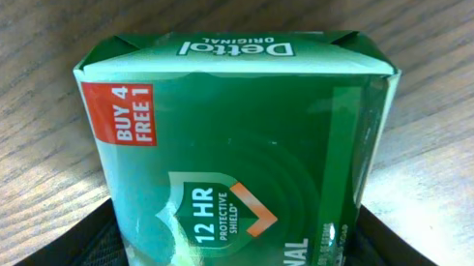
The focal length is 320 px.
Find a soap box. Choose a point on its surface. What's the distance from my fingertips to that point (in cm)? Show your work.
Where the fingertips would meet: pixel (232, 209), depth ~ 9.5 cm
Soap box: pixel (236, 115), depth ~ 5.4 cm
Forward = object depth - fingertip depth = 5.4 - 9.5 = -4.1 cm
Right of the fingertips ~ 0.1 cm
Down from the fingertips ~ -3.1 cm
Distance = sqrt(forward**2 + right**2 + down**2) = sqrt((-4.1)**2 + 0.1**2 + (-3.1)**2) = 5.1 cm
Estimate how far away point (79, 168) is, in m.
0.094
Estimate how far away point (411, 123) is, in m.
0.087
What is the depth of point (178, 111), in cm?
5.5
